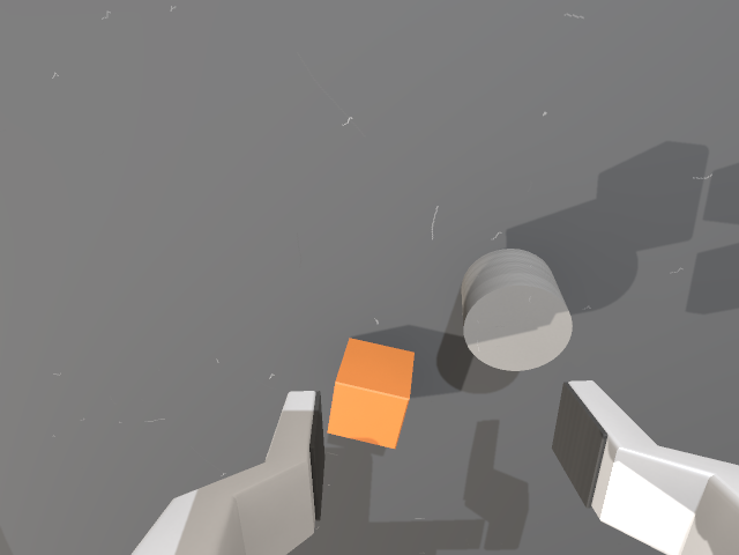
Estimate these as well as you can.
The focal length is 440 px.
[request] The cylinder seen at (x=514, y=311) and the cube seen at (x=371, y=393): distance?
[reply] 2.4 inches.
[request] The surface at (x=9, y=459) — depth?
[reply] 11.0 inches.
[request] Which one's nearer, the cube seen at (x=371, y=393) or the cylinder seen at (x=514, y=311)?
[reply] The cylinder.
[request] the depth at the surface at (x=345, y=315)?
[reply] 7.2 inches.
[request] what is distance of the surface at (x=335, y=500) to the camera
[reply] 9.7 inches.
